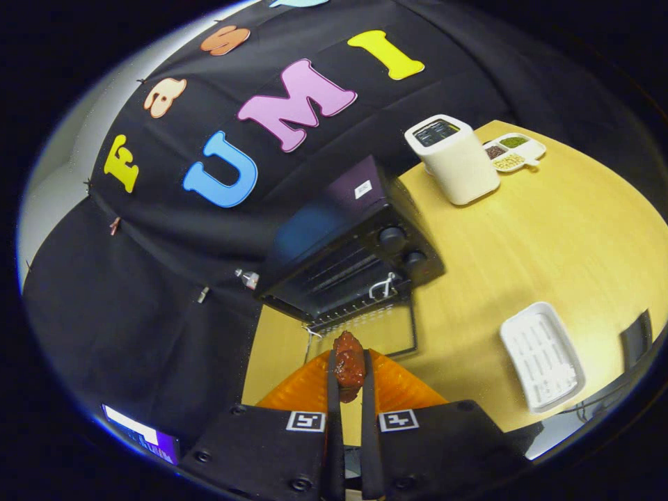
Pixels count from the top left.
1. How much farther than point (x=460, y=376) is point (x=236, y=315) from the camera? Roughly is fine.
The gap is 84 cm.
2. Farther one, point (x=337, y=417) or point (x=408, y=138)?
Point (x=408, y=138) is farther.
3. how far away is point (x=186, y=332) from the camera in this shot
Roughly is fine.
About 84 cm from the camera.
